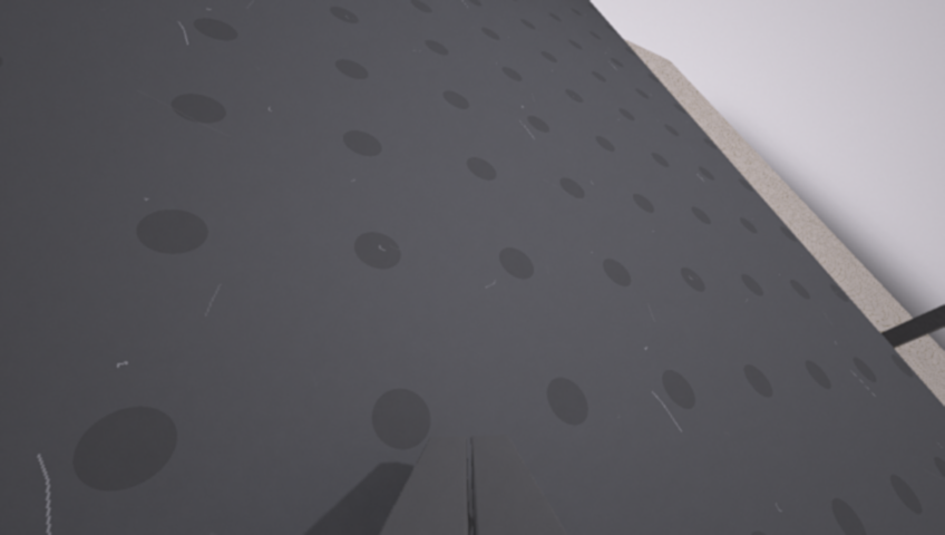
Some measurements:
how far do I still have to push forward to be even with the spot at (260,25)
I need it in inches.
4 in along the approach axis.

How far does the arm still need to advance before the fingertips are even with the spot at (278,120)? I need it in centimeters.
7 cm forward.

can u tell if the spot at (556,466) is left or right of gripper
For the spot at (556,466), it's right.

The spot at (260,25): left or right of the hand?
That's left.

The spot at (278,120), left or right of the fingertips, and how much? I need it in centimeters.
7 cm left, roughly.

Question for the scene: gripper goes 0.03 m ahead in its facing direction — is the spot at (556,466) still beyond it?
No

